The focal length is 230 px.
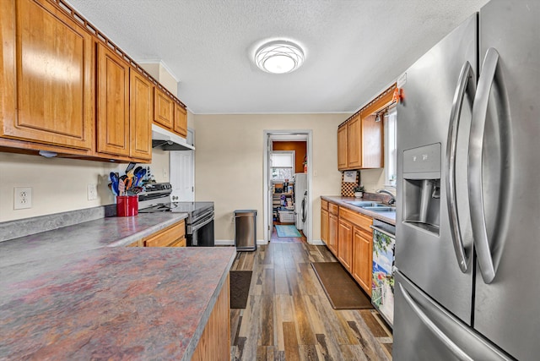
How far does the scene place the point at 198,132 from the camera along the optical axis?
4.13 metres

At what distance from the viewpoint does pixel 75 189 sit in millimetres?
1654

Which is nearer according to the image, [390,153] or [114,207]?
[114,207]

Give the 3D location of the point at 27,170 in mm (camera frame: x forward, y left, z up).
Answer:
(1334, 1431, 60)

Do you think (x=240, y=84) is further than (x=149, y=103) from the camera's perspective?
Yes

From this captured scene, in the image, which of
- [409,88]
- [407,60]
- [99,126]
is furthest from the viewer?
[407,60]

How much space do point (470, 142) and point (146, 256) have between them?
1227 millimetres

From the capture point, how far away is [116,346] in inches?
16.9

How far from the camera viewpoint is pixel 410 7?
156 centimetres

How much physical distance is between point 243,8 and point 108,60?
100cm

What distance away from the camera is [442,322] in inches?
33.6

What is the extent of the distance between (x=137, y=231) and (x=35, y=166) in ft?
2.35

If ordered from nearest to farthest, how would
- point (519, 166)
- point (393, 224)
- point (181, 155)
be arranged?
point (519, 166) → point (393, 224) → point (181, 155)

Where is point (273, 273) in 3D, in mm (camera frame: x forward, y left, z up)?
(2891, -49, -1186)

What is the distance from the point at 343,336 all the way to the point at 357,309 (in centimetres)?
43

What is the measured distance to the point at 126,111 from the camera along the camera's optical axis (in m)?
1.73

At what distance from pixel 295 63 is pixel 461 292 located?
7.09 ft

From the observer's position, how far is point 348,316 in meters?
2.01

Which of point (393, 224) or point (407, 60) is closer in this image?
point (393, 224)

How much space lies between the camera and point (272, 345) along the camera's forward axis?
1673 millimetres

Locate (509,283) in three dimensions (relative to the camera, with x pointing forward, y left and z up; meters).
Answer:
(0.62, -0.66, -0.28)

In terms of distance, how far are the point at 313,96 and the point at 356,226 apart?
194 centimetres

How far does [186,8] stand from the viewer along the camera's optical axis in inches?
63.4
